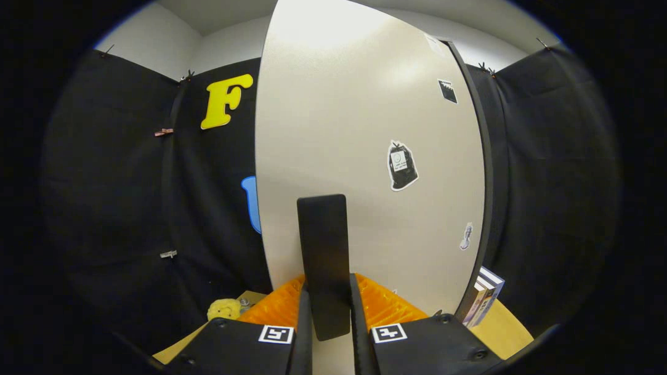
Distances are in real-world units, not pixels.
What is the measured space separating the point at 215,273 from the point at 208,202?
38.4cm

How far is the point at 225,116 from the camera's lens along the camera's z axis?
0.765 m

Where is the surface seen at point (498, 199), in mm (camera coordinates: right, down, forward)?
(812, 63, 747)

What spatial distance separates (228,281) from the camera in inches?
29.27

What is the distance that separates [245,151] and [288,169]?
709 millimetres

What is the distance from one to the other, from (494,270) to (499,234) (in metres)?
0.248

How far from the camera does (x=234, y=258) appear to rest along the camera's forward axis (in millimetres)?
742

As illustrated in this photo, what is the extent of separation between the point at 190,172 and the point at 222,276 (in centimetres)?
56.8

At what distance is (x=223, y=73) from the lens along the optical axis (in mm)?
775

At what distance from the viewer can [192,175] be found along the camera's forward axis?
0.746 metres

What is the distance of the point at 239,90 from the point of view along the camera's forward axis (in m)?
0.770

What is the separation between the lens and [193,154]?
29.58 inches

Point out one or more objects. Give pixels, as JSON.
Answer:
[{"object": "pale shoe cabinet door", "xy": [366, 145]}]

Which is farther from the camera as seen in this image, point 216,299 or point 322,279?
point 216,299

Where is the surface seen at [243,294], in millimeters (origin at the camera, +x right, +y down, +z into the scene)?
(-406, 553, 723)

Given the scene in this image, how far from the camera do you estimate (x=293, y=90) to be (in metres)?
0.146

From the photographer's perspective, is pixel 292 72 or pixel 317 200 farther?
pixel 292 72

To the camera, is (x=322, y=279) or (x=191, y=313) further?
(x=191, y=313)
